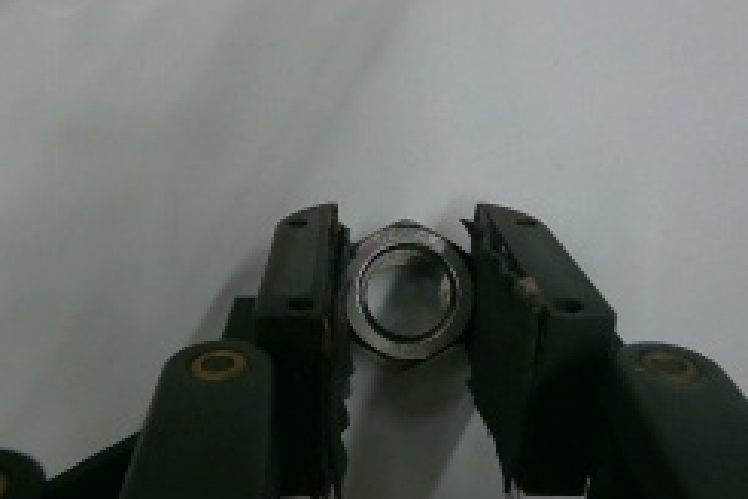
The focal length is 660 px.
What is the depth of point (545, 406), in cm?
6.8
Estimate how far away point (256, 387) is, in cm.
6.5
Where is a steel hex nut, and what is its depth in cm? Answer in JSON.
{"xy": [405, 336], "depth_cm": 9.5}
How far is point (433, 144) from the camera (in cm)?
11.8
